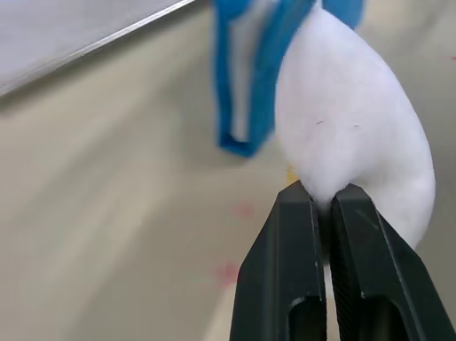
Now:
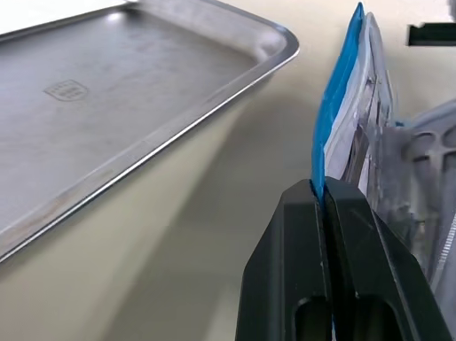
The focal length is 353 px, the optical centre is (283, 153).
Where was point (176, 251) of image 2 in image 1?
[157, 94]
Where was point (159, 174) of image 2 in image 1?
[150, 41]
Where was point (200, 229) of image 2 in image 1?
[179, 81]
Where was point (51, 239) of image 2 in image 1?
[62, 78]
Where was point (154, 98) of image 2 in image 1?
out of view
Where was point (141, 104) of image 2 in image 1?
out of view
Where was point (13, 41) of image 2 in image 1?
out of view
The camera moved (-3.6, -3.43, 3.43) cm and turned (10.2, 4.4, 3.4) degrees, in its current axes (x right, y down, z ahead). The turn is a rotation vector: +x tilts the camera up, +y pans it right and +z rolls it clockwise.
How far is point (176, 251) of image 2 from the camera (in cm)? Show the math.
In image 1: (157, 94)
Lens distortion: small
Corrected for the turn = (157, 94) rotated by (-10.2, -4.4, -3.4) degrees = (126, 165)
Shift in y = 165 - 251 = -86 px
Pixels from centre = 165 - 153 = 12 px
Depth = (focal length * move down - pixels from centre * move ahead) / shift = (353 * (-3.43) - 12 * 3.43) / (-86) = (-1210.79 - 41.16) / (-86) = -1251.95 / (-86) = 14.6 cm
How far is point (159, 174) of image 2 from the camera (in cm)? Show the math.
In image 1: (150, 41)
Lens distortion: small
Corrected for the turn = (150, 41) rotated by (-10.2, -4.4, -3.4) degrees = (119, 113)
Shift in y = 113 - 174 = -61 px
Pixels from centre = 113 - 153 = -40 px
Depth = (focal length * move down - pixels from centre * move ahead) / shift = (353 * (-3.43) - (-40) * 3.43) / (-61) = (-1210.79 - (-137.2)) / (-61) = -1073.59 / (-61) = 17.6 cm
